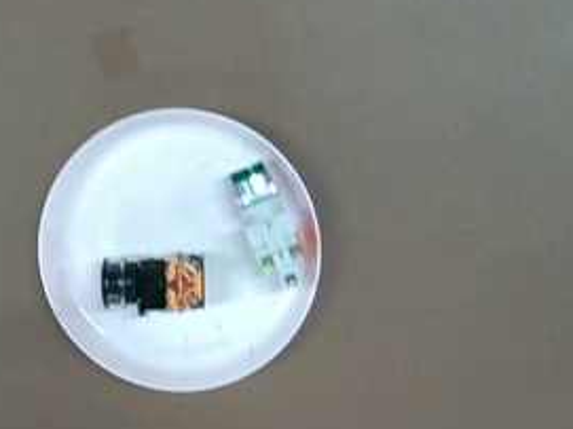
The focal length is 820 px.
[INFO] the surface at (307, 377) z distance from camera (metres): 0.56
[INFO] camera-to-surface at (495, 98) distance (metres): 0.56
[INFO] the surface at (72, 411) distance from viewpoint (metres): 0.56
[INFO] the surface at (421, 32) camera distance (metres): 0.55
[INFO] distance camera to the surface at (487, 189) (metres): 0.56
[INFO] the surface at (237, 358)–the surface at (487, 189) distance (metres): 0.20
